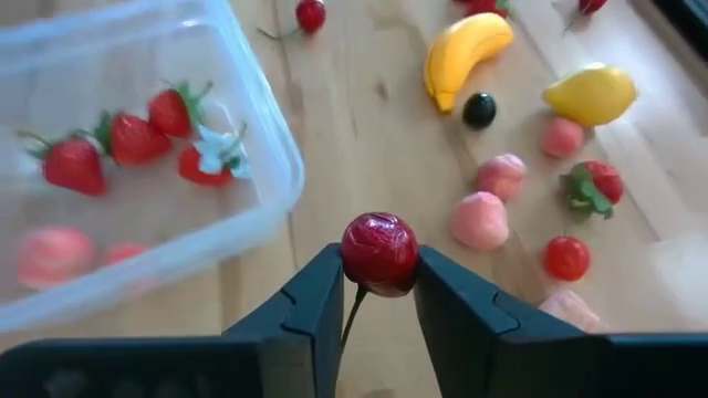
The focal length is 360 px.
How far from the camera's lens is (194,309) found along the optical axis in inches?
7.95

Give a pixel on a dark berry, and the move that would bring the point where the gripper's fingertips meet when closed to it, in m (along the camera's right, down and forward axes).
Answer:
(479, 108), offset (0.077, -0.080, 0.140)

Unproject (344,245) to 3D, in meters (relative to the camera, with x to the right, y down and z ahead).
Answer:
(-0.002, 0.013, 0.094)

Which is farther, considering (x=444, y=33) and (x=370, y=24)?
(x=370, y=24)

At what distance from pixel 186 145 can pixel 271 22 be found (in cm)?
13.7

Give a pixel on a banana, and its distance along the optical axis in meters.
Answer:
(465,50), 0.261 meters

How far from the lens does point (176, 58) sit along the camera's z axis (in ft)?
0.938

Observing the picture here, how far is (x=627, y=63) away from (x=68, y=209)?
0.434 metres

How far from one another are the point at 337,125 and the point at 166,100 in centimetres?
11.3

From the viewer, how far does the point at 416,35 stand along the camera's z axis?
12.07 inches

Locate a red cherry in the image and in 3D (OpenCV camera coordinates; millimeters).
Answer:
[379, 253], at (7, 14, 89)

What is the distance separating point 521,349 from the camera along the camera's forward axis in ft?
0.174

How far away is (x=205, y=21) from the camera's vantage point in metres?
0.227

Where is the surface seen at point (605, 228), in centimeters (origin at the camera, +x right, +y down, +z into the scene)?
(16.5, 2.0, 23.2)

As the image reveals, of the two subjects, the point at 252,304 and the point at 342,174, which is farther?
the point at 342,174

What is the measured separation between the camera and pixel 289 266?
0.704ft

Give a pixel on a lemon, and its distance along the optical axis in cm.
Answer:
(593, 94), 24.0 cm

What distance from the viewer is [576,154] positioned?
0.844 feet

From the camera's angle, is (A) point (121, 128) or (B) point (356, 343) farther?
(A) point (121, 128)

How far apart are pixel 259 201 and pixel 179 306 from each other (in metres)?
0.076

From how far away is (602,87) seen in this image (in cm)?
23.9
